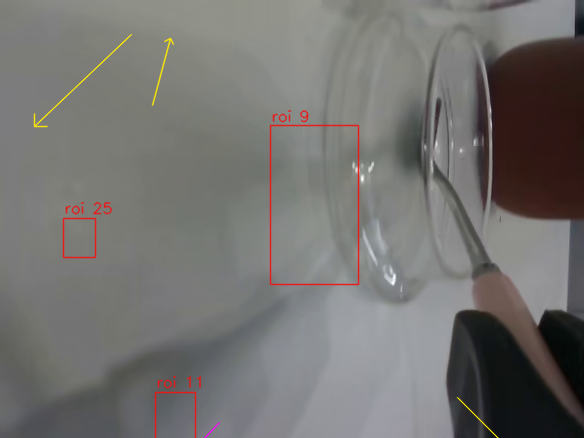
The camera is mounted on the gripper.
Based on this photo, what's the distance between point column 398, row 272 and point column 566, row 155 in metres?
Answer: 0.113 meters
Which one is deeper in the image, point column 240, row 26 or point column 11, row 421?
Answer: point column 240, row 26
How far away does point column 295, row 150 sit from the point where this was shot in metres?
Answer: 0.142 meters
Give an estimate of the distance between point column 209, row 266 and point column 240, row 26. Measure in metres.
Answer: 0.052 meters
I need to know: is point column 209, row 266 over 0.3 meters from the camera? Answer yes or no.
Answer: no
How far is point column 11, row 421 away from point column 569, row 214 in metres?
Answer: 0.276 meters
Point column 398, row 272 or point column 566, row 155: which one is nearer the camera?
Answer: point column 398, row 272
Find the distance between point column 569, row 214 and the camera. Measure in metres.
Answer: 0.287 meters
